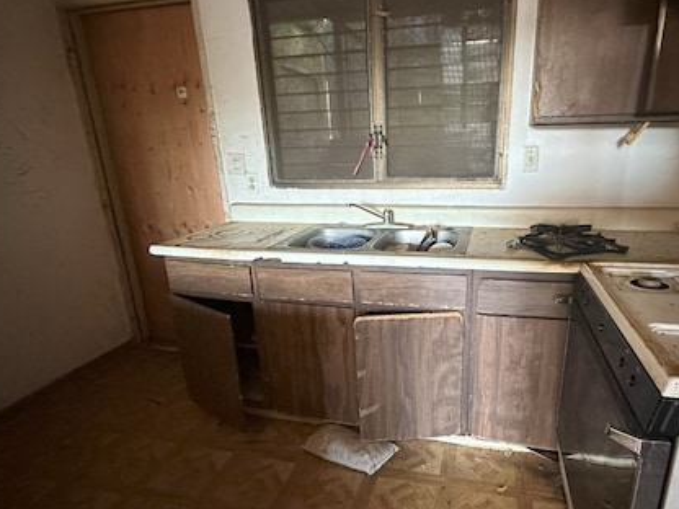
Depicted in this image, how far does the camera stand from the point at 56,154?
2557mm

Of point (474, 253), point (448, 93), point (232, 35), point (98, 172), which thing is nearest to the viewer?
point (474, 253)

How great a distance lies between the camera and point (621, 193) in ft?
5.51

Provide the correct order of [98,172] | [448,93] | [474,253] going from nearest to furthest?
1. [474,253]
2. [448,93]
3. [98,172]

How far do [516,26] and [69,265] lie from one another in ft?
8.90

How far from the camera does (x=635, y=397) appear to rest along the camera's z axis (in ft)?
2.49

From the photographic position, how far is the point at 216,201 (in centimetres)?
256

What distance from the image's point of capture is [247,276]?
1823 millimetres

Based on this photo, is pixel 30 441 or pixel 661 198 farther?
pixel 30 441

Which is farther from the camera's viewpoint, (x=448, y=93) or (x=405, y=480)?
(x=448, y=93)

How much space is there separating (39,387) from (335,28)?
2.50 metres

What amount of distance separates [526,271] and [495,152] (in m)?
0.74

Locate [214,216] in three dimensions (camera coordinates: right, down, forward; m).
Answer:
(-0.72, -0.22, 2.59)

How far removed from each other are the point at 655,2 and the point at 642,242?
0.84 m

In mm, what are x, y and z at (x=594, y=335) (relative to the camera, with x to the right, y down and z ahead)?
(741, 233, 1056)

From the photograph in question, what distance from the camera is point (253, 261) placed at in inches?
70.0

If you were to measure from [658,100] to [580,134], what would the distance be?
0.43 meters

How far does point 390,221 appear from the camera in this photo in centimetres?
207

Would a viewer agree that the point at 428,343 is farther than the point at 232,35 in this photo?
No

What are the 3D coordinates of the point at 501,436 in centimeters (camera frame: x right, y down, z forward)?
(67, 75, 153)

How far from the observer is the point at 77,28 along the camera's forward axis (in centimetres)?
262

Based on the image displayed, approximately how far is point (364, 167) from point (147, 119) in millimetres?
1381

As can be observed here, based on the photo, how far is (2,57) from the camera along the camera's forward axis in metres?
2.34
